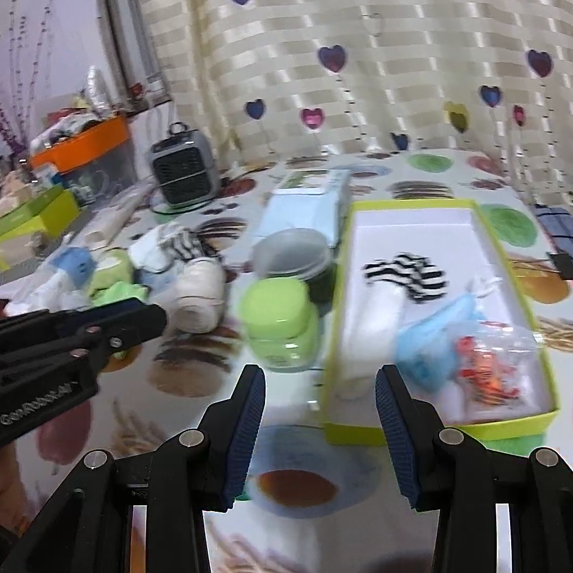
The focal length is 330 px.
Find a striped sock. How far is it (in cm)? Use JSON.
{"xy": [408, 270], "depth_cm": 26.4}
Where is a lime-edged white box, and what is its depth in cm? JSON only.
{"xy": [486, 429], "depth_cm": 16.3}
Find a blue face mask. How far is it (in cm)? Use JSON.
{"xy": [427, 345], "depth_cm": 21.5}
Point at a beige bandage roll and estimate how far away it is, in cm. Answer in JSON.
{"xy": [199, 299], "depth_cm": 28.2}
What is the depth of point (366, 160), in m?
0.60
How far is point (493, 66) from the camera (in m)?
0.46
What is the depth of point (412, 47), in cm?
50.3
